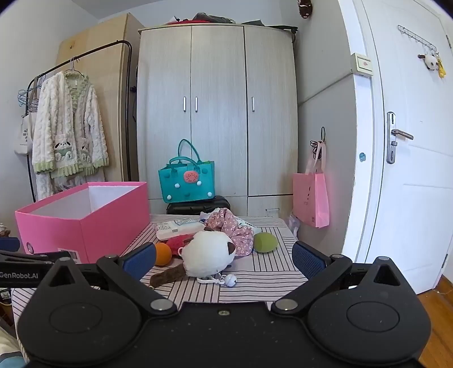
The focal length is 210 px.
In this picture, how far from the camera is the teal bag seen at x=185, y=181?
113.5 cm
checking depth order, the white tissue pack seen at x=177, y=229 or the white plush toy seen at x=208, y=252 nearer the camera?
The white plush toy
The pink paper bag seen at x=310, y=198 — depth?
101.0 cm
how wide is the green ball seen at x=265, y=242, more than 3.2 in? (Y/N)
N
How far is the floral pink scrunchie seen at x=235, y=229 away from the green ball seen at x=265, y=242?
6.1 cm
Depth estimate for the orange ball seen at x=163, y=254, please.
33.9 cm
